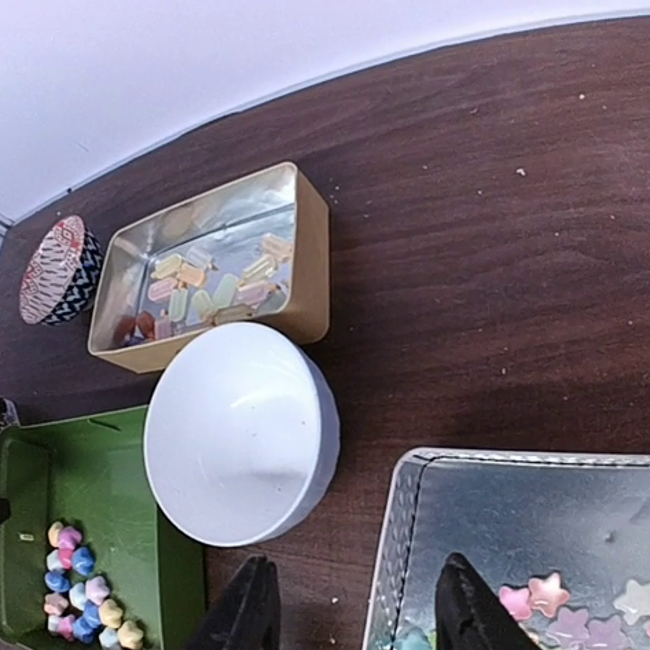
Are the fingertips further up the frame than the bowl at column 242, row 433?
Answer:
no
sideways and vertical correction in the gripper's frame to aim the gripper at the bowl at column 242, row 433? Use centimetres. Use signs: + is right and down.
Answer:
-6.8, 8.6
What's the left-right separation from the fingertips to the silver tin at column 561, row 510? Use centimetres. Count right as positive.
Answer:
10.6
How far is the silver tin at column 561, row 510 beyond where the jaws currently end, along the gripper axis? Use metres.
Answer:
0.089
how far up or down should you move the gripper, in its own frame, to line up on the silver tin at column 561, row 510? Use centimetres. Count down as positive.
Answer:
8.0
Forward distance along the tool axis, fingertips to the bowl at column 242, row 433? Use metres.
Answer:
0.167
